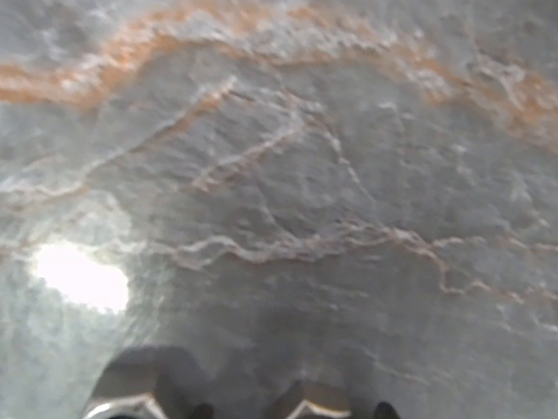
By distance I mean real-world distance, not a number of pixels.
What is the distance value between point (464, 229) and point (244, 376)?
1.97 inches

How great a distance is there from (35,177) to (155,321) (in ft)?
0.107

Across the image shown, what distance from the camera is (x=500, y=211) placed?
8.9cm

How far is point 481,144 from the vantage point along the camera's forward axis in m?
0.086

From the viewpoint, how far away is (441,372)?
0.098 meters

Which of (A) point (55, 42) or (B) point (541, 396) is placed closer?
(A) point (55, 42)

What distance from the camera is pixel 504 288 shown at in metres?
0.094

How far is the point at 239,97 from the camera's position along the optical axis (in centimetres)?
8.1

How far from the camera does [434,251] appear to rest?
91mm

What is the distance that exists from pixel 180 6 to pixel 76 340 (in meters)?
0.060

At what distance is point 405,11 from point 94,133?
0.187 feet

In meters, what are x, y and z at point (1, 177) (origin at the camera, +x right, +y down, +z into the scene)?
(-0.048, -0.005, 0.083)

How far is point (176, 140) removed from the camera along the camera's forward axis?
0.271 feet

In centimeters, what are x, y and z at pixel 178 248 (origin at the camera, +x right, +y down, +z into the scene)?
(-1.8, 0.6, 8.8)

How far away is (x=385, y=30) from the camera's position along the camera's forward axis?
7.9 centimetres

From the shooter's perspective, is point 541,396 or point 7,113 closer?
point 7,113

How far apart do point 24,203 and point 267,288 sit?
4.6cm

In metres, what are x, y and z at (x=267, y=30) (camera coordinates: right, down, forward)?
(-0.002, -0.029, 0.078)

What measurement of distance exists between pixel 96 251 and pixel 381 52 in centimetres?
6.1

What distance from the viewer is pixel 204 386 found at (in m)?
0.096
